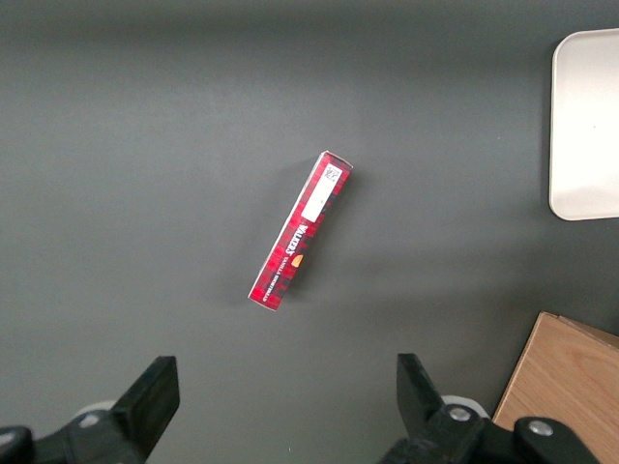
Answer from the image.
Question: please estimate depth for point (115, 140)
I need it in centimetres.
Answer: Maybe 52.7 centimetres.

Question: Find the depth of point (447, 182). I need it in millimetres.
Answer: Its depth is about 543 millimetres.

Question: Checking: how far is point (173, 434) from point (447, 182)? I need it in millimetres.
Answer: Looks like 601 millimetres.

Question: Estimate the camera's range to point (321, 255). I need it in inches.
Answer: Around 22.0 inches.

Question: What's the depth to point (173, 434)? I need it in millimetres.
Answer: The depth is 628 millimetres.

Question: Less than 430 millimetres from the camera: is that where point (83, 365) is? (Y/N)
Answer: N

